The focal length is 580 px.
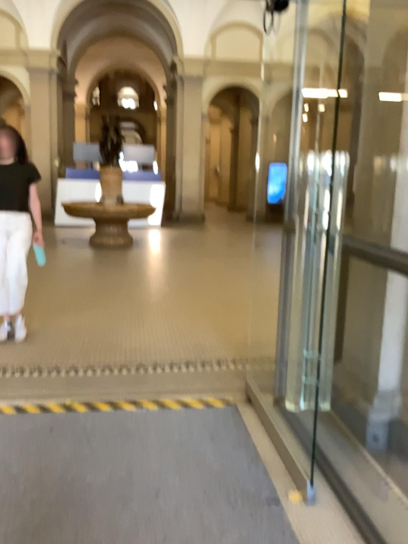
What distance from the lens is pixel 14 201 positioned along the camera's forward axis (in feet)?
15.4

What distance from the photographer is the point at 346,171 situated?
3057 millimetres

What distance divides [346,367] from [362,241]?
1.35 meters

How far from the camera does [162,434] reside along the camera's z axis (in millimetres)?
3218

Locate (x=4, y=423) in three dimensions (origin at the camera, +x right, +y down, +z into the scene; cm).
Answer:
(-116, 88, 333)

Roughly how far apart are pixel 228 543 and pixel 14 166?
3.44 meters

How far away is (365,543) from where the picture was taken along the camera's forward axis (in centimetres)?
229

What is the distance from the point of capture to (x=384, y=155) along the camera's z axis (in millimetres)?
3112

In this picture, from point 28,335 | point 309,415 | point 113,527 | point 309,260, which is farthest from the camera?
point 28,335

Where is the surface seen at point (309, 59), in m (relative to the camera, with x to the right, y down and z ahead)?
(0.62, -1.25, 3.41)

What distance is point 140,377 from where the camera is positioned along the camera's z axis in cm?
412

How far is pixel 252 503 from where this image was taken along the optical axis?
2551mm

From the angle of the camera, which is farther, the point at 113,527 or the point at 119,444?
the point at 119,444

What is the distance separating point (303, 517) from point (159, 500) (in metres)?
0.63

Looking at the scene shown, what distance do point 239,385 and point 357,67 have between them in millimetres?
2166

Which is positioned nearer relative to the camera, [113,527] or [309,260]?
[113,527]

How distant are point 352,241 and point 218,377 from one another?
204cm

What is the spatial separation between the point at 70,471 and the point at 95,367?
155 cm

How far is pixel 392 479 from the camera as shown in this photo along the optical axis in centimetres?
282

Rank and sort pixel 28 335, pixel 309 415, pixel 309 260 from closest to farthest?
pixel 309 260 → pixel 309 415 → pixel 28 335

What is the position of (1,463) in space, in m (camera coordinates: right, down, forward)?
(-1.01, 0.96, 2.86)

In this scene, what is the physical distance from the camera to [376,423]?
10.2ft

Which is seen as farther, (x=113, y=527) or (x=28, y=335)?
(x=28, y=335)
